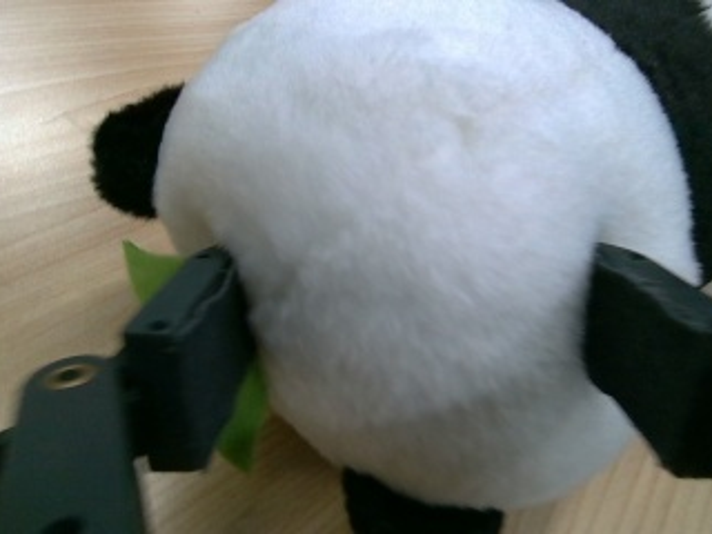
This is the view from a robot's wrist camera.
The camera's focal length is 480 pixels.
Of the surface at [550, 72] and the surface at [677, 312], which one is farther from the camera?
That's the surface at [550, 72].
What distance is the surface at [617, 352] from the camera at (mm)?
About 75 millimetres.
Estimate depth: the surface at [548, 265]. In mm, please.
Maybe 83 millimetres.
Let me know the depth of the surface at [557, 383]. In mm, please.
Its depth is about 82 millimetres.
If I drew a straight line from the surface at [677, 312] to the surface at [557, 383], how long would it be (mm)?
It comes to 25 millimetres.
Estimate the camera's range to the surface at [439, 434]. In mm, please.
Somewhere near 89 millimetres.
